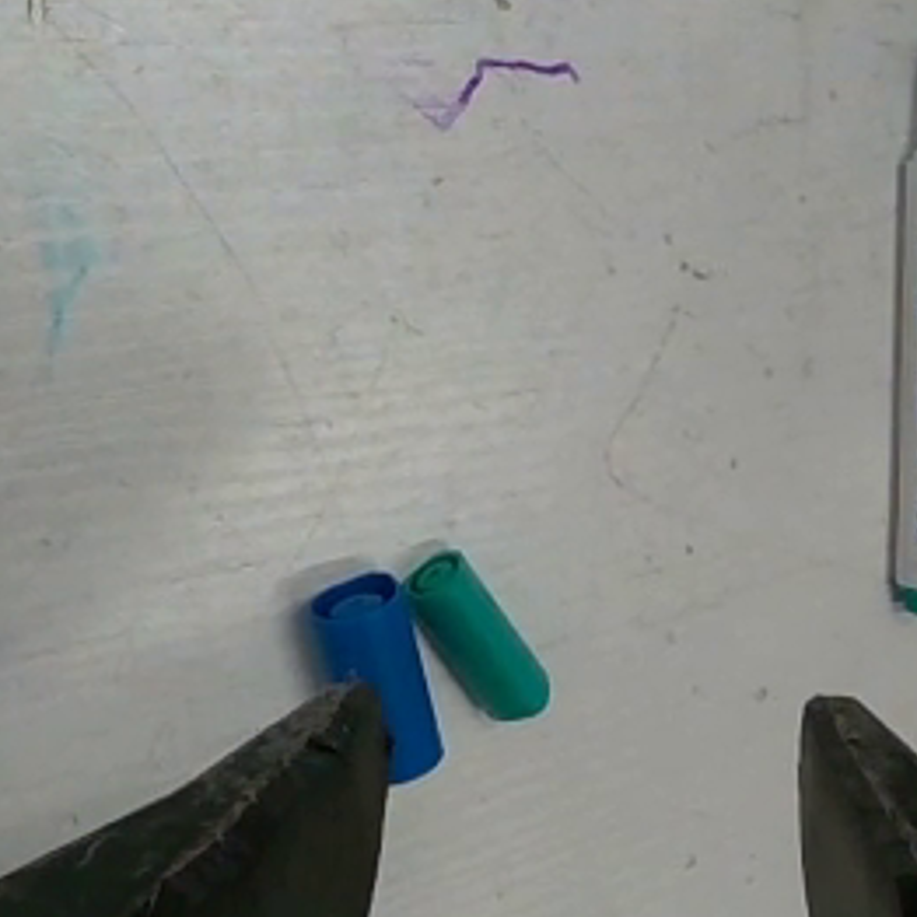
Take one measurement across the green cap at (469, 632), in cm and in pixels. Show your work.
True size ≈ 3.2 cm
Endpoints: (421, 564), (529, 715)
Apparent size = √((529 − 421)² + (715 − 564)²) = 186 px
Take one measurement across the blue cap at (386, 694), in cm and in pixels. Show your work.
True size ≈ 3.4 cm
Endpoints: (348, 579), (415, 778)
Apparent size = √((415 − 348)² + (778 − 579)²) = 210 px
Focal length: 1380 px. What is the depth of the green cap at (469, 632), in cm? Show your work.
Depth = focal length × true size ÷ apparent size = 1380 × 3.2 ÷ 186 = 23.7 cm
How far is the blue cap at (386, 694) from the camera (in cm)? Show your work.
Depth = focal length × true size ÷ apparent size = 1380 × 3.4 ÷ 210 = 22.3 cm
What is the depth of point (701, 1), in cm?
22.8
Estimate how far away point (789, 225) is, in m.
0.25
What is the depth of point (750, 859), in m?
0.29
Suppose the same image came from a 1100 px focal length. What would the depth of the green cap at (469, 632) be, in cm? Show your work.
Depth = focal length × true size ÷ apparent size = 1100 × 3.2 ÷ 186 = 18.9 cm
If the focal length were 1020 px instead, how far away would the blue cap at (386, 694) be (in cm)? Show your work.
Depth = focal length × true size ÷ apparent size = 1020 × 3.4 ÷ 210 = 16.5 cm
